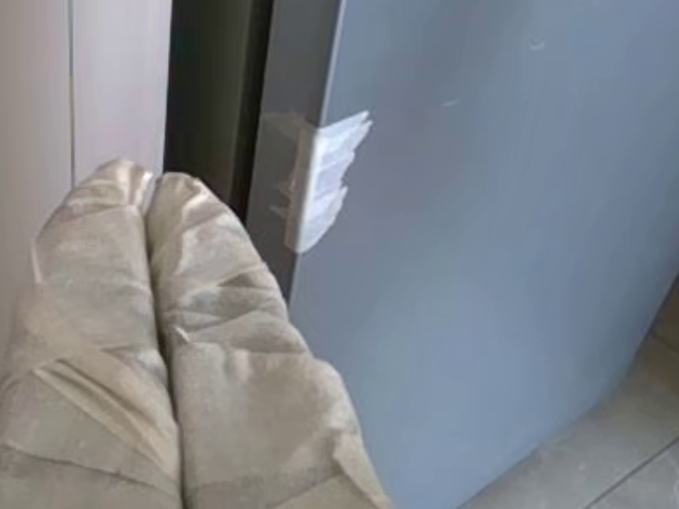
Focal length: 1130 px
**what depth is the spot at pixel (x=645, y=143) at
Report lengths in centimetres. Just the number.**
96.8

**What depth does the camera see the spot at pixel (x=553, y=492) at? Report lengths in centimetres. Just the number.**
132.2

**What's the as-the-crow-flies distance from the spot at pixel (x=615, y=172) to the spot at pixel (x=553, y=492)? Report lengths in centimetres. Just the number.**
48.1

